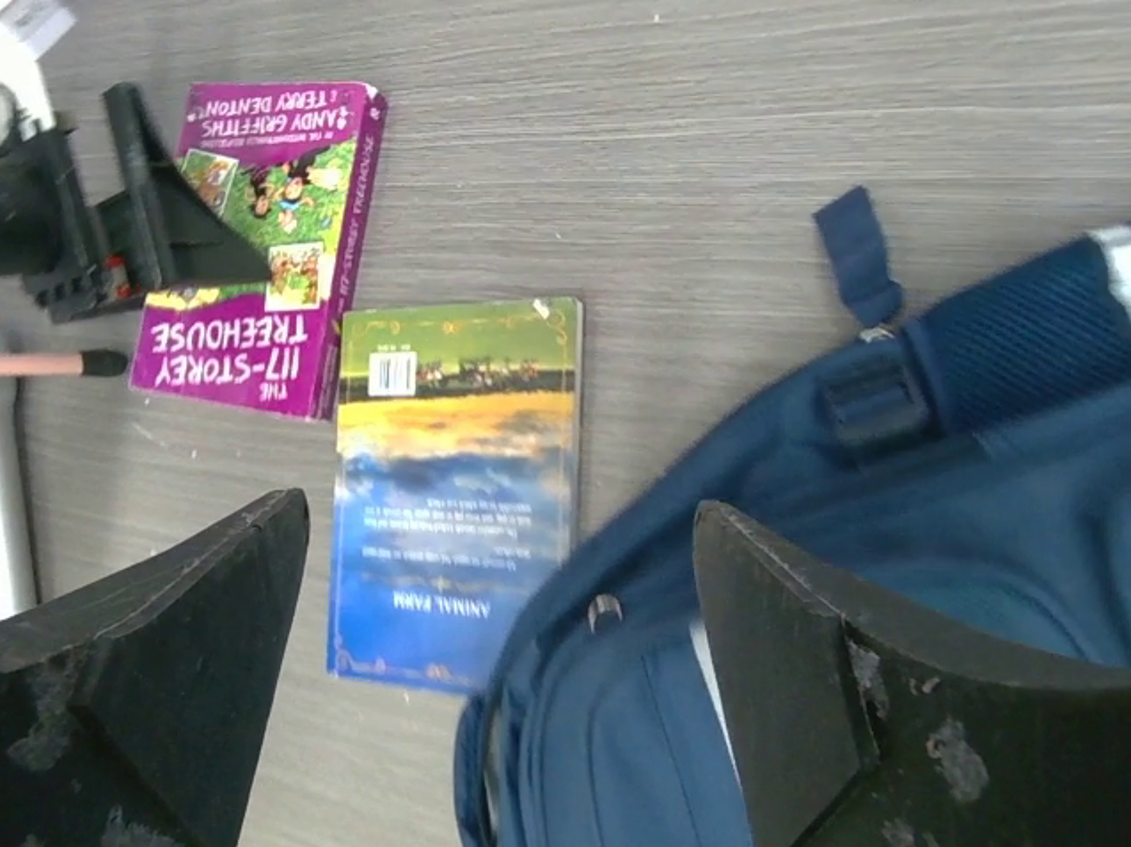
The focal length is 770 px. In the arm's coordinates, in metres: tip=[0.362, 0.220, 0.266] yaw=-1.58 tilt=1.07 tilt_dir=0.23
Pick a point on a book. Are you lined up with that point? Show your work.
Book: pixel (457, 489)
Going straight down, the gripper lands at: (668, 526)
Error right in the picture ≈ -0.126 m
Error up in the picture ≈ 0.021 m
Picture right, in the arm's axes = (cos(yaw), sin(yaw)) = (cos(-1.58), sin(-1.58)) = (-0.009, -1.000)
Picture up, in the arm's axes = (-sin(yaw), cos(yaw)) = (1.000, -0.009)
Move = error right × picture right + error up × picture up = -0.126 × (-0.009, -1.000) + 0.021 × (1.000, -0.009) = (0.022, 0.126) m
Goal = tip + move = (0.362, 0.220) + (0.022, 0.126) = (0.384, 0.346) m
Distance to move = √(0.022² + 0.126²) = 0.128 m
Lined up (within 0.02 m)? 0.128 ≥ 0.02, so no
